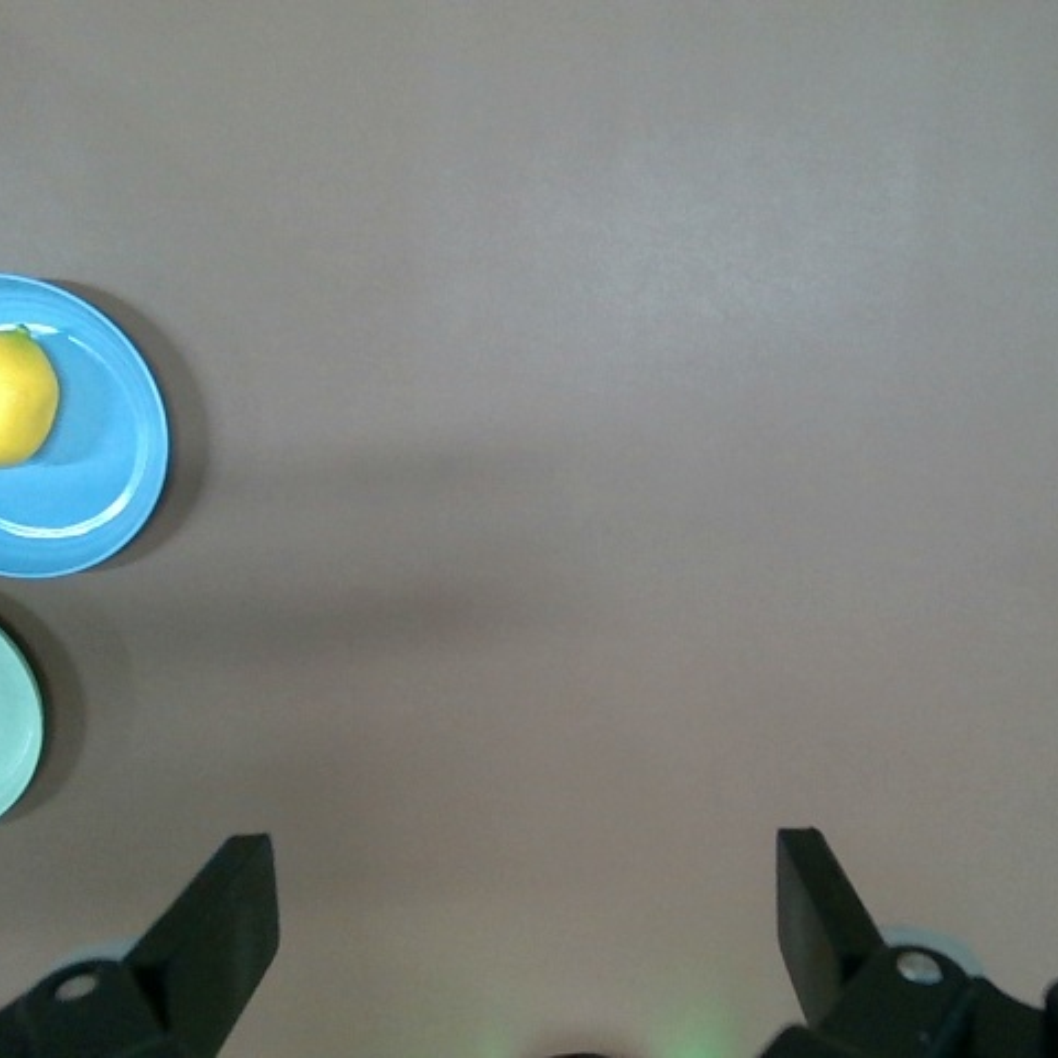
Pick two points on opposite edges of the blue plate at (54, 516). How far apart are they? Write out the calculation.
Physical size ~ 19.8 cm
Edge pixels: (22, 276), (22, 576)
Apparent size = 576 - 276 = 300 px
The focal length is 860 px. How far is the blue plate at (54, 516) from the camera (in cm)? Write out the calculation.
Distance = focal length * physical size / apparent size = 860 * 19.8 / 300 = 56.8 cm
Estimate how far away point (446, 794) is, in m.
0.641
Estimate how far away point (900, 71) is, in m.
0.549
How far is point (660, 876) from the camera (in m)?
0.660
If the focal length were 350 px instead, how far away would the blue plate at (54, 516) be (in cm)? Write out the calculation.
Distance = focal length * physical size / apparent size = 350 * 19.8 / 300 = 23.1 cm
